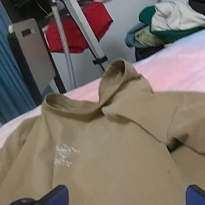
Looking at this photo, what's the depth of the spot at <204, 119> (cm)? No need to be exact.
23 centimeters.
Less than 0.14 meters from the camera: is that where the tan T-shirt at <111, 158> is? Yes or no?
No.
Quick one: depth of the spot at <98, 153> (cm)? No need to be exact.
30 centimeters.
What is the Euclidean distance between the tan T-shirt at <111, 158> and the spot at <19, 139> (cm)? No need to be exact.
25 centimeters.
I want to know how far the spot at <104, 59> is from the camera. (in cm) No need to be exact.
116 centimeters.
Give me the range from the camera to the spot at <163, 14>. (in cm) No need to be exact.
117 centimeters.
